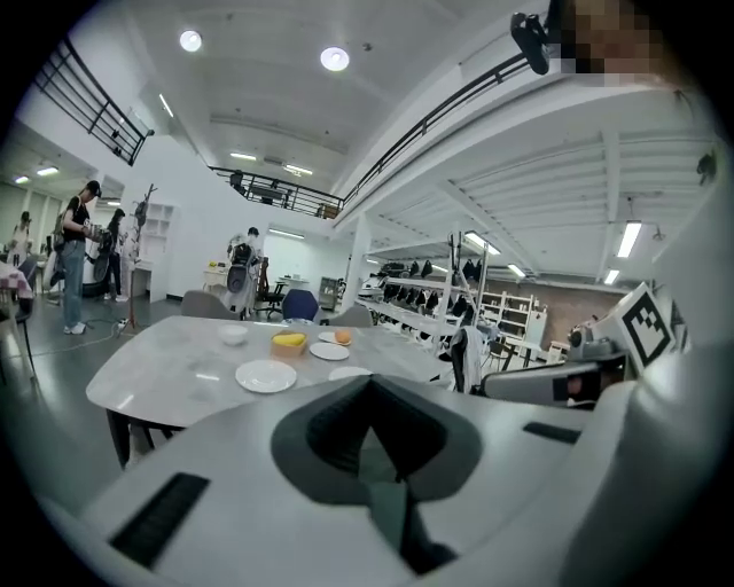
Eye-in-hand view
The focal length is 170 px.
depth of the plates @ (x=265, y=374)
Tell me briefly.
Roughly 1.3 ft from the viewpoint.
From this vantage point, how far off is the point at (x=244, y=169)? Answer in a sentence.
Its depth is about 12.4 ft.
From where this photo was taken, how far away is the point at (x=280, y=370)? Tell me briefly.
1.4 ft.
